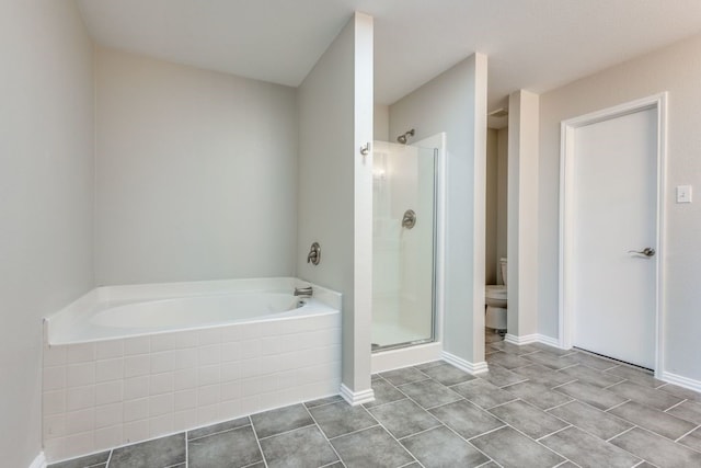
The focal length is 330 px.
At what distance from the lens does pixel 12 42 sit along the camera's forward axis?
49.5 inches

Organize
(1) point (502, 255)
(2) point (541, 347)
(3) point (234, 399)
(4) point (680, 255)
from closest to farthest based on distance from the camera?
(3) point (234, 399), (4) point (680, 255), (2) point (541, 347), (1) point (502, 255)

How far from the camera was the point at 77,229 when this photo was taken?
6.55 feet

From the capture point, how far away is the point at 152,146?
8.36 feet

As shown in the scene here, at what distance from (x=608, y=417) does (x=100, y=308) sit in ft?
10.5

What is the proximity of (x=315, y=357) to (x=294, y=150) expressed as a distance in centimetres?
186

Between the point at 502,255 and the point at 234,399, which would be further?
the point at 502,255

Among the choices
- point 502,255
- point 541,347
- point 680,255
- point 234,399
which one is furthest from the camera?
point 502,255

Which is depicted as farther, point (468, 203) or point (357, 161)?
point (468, 203)

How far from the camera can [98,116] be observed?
2.38m

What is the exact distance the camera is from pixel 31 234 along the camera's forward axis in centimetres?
139

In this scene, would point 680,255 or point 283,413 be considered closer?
point 283,413

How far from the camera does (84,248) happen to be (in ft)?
7.05

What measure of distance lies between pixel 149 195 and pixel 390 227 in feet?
6.31

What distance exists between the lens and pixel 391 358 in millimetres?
2494

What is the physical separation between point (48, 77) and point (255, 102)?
4.95 feet

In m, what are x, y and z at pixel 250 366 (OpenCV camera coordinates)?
(-0.57, 0.75, 1.87)

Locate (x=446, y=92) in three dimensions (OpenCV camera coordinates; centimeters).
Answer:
(79, -116, 272)

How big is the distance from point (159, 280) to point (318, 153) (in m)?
1.58

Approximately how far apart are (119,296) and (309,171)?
1702 millimetres

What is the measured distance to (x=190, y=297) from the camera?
8.49 feet

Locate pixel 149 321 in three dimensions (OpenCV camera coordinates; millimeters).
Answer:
(-1458, 636, 2400)

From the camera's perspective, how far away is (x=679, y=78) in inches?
88.6
